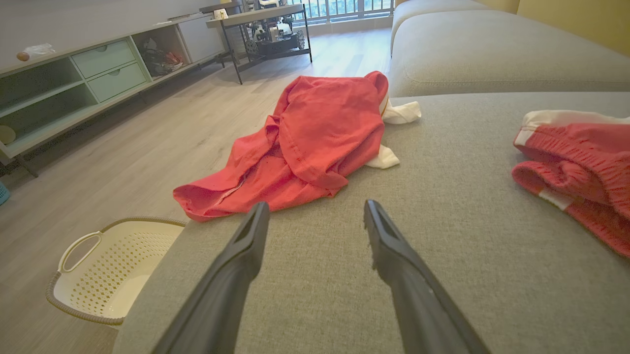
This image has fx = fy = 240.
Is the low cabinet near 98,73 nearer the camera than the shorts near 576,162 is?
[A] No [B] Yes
A
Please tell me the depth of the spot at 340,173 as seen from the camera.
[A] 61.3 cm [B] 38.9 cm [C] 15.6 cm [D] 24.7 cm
D
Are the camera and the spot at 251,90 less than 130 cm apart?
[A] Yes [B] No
B
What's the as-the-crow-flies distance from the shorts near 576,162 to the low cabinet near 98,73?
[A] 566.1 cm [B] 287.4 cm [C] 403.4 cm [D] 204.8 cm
D
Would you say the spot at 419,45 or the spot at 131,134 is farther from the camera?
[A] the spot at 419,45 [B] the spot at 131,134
B
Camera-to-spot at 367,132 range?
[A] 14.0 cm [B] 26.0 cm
B
